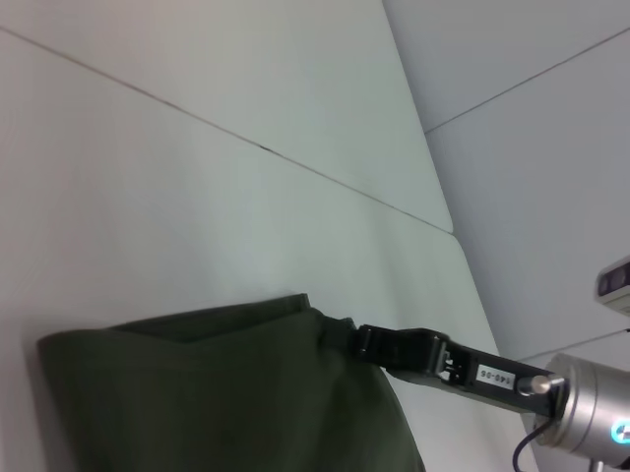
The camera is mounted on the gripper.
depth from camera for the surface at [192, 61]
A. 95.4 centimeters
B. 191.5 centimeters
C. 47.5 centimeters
C
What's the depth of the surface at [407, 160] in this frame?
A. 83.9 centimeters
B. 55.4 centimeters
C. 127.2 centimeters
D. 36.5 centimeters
A
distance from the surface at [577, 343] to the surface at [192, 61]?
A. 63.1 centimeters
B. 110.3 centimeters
A
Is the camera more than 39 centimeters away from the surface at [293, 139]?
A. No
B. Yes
B
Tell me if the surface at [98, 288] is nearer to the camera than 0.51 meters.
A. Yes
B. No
A
